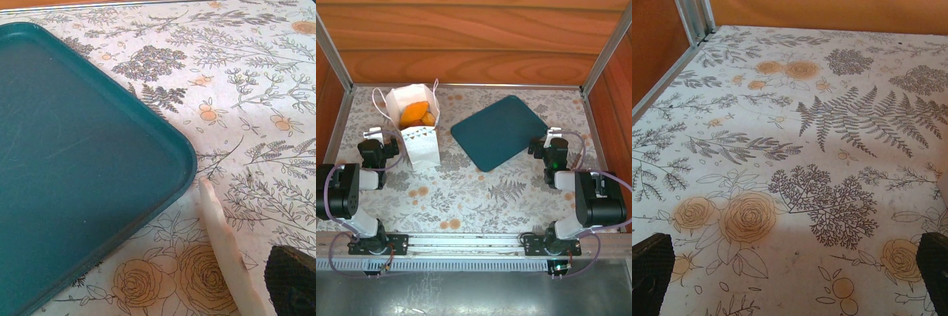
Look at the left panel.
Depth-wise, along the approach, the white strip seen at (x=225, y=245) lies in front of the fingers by 47 millimetres.
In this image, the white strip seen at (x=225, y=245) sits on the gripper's right.
